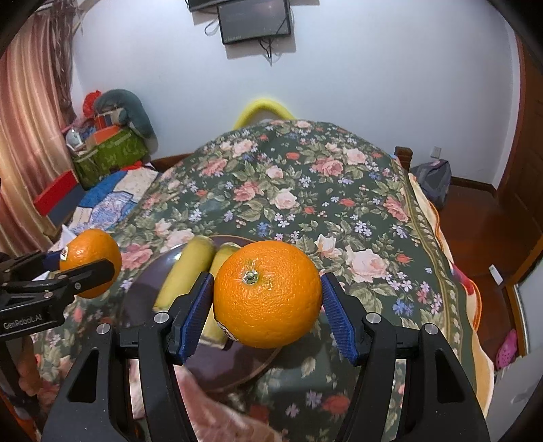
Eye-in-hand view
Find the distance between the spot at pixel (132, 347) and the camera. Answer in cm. Its depth is about 5.6 centimetres.
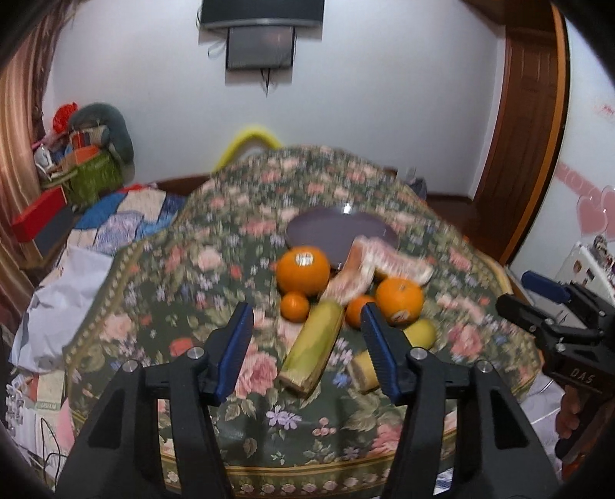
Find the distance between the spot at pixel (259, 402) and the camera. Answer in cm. Its depth is about 17.0 centimetres.
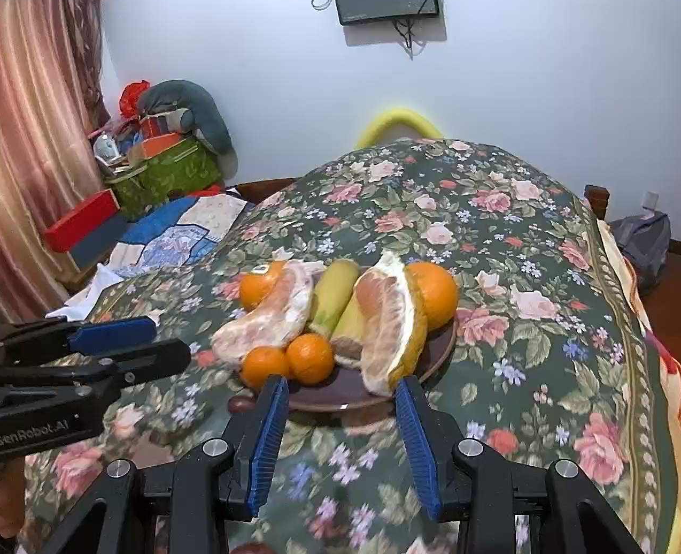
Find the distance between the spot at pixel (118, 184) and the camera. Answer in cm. Its depth is about 139.0 centimetres.
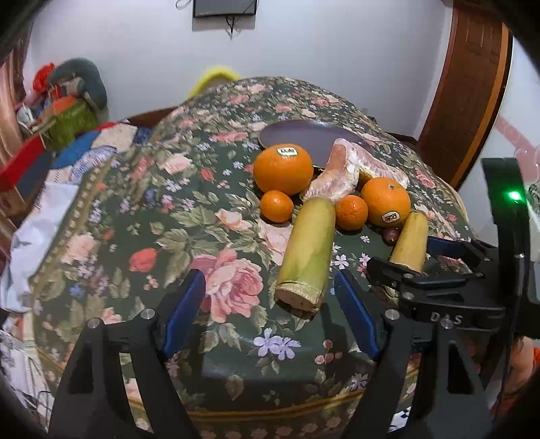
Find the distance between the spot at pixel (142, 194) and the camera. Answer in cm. Its depth is about 20.9 centimetres.
